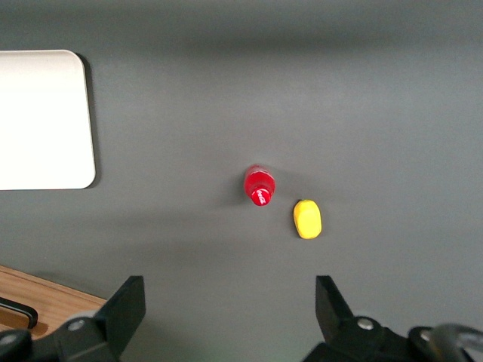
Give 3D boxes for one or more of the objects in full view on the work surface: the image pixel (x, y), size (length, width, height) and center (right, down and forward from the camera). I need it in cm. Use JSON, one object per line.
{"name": "red bottle", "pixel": [259, 183], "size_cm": [4.6, 3.7, 18.4], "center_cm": [3.0, 0.0, 49.5]}
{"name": "yellow block", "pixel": [308, 220], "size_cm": [7.4, 5.0, 4.4], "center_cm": [13.0, 7.3, 57.7]}

